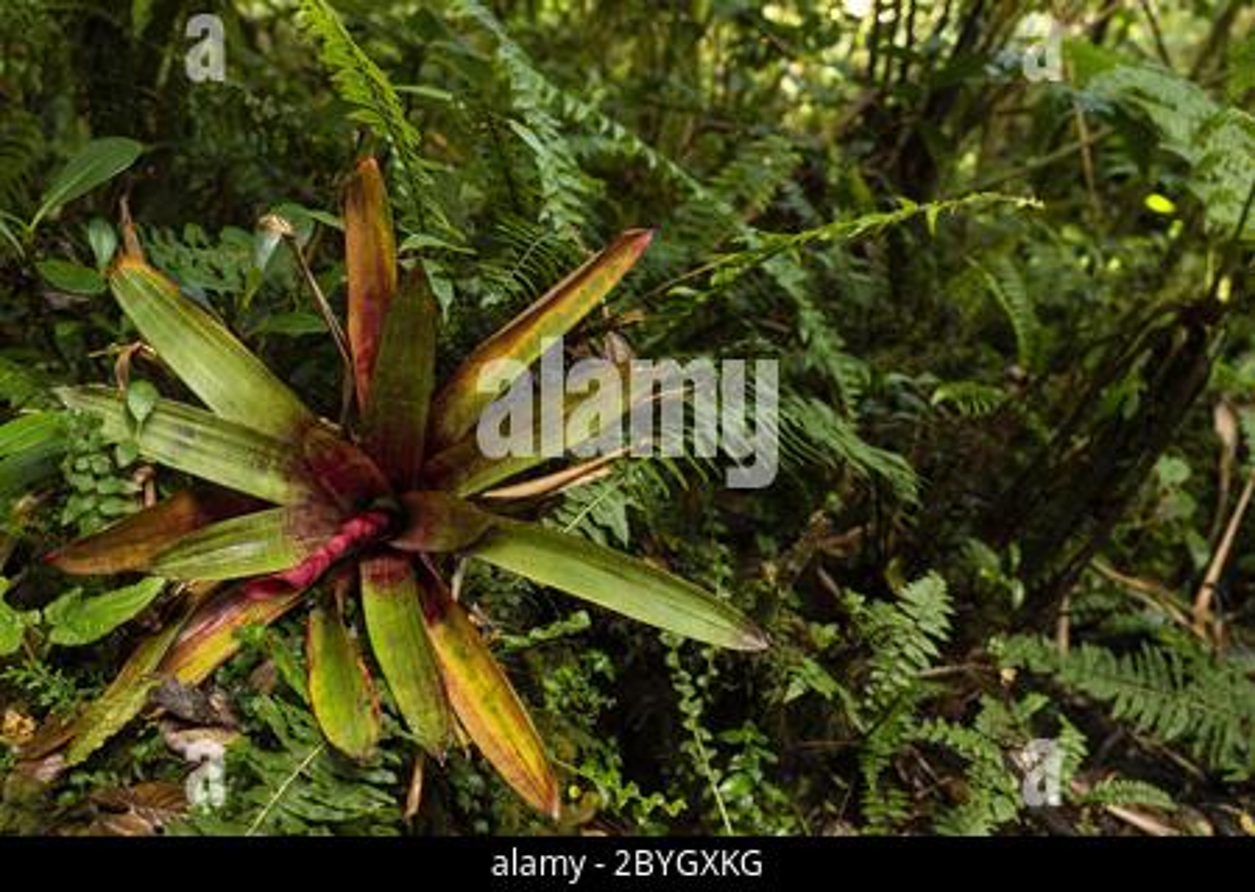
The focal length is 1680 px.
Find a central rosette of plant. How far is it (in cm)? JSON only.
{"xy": [363, 505], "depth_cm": 134.5}
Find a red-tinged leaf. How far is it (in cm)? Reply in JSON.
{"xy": [617, 583], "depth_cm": 129.0}
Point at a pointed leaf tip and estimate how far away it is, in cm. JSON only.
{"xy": [369, 266], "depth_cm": 134.5}
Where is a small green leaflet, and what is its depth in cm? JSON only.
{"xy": [96, 611], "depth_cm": 121.5}
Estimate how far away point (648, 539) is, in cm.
157.0
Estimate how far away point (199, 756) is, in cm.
123.9
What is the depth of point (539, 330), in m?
1.33
